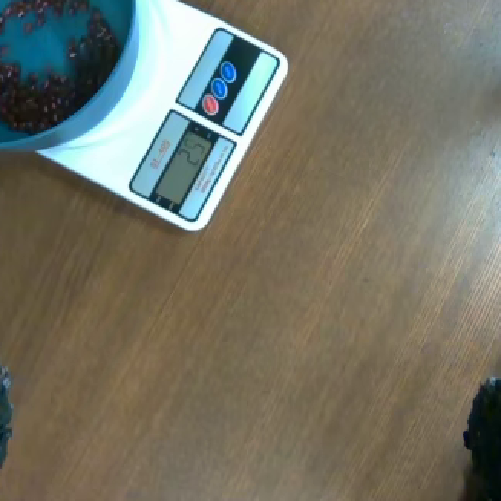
remaining fingertip advance to the white scale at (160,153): 11.0 inches
the white scale offset left or right of the gripper: left 2.5 inches
